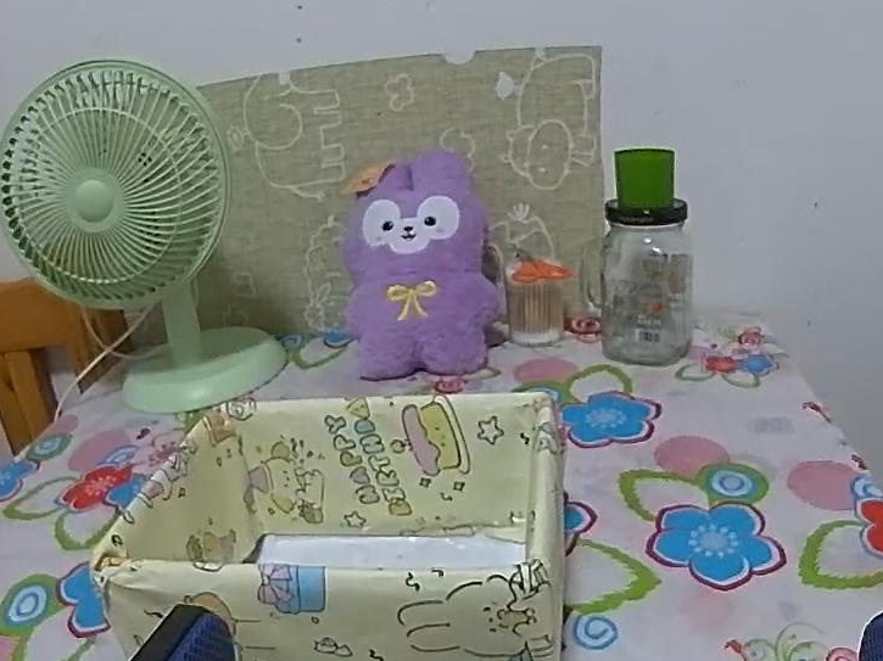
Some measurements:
Q: How far is the green desk fan at [110, 177] from where the picture was taken? Spell it out.
A: fifty-one centimetres
Q: Any idea how wide the purple plush toy at [414, 236] is? Spell it out.
A: twelve centimetres
Q: Please give distance of the purple plush toy at [414, 236] from the green desk fan at [110, 177]. Spell it out.
A: twenty-eight centimetres
Q: Find the depth of the purple plush toy at [414, 236]. Spell it out.
A: sixty-seven centimetres
